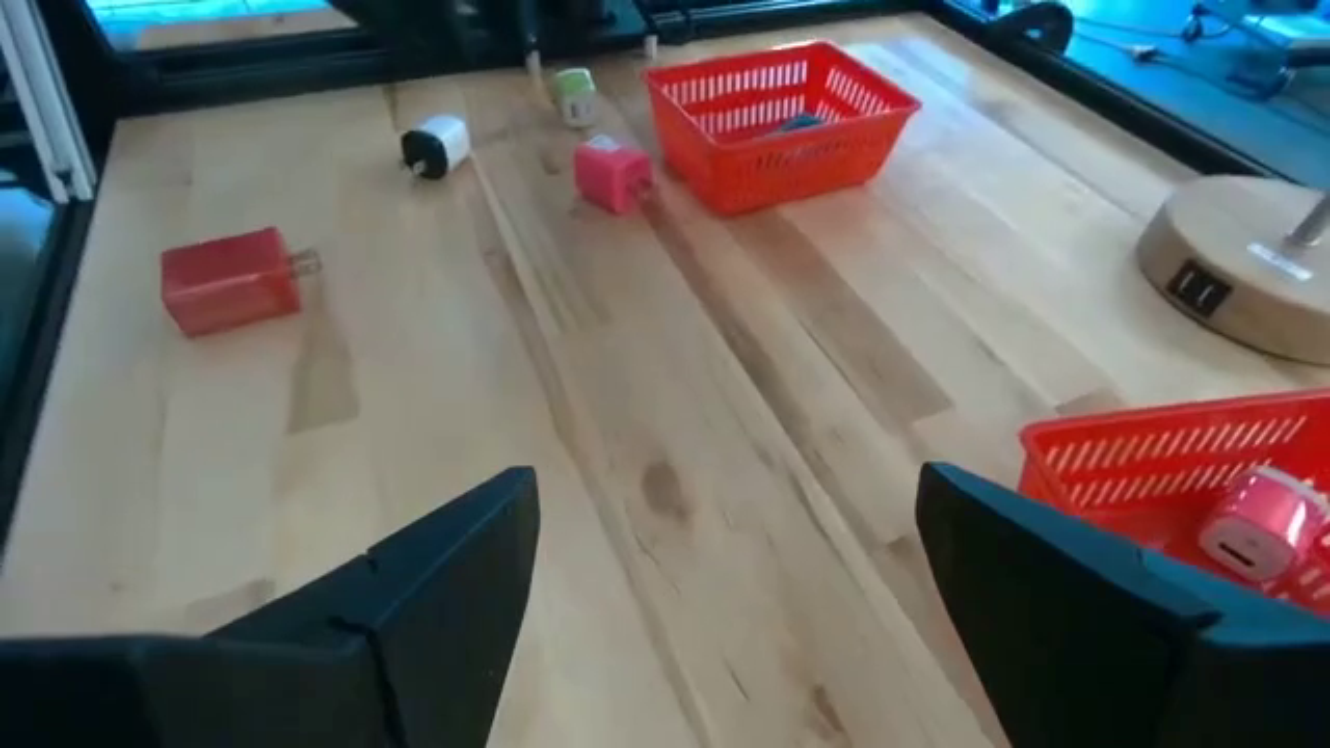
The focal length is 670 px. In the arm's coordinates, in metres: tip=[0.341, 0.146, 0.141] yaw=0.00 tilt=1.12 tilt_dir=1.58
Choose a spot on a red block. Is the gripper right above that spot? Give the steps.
Red block: at (231, 281)
Going straight down, the gripper lands: below the picture
Offset right in the picture ≈ -0.239 m
Offset up in the picture ≈ 0.201 m
Picture right, in the arm's axes = (cos(yaw), sin(yaw)) = (cos(0.00), sin(0.00)) = (1.000, 0.000)
Picture up, in the arm's axes = (-sin(yaw), cos(yaw)) = (0.000, 1.000)
Move = offset right * picture right + offset up * picture up = -0.239 * (1.000, 0.000) + 0.201 * (0.000, 1.000) = (-0.239, 0.201) m
Target = tip + move = (0.341, 0.146) + (-0.239, 0.201) = (0.102, 0.347) m
Length of the move = sqrt((-0.239)^2 + 0.201^2) = 0.312 m
Lined up (within 0.02 m)? 0.312 >= 0.02, so no
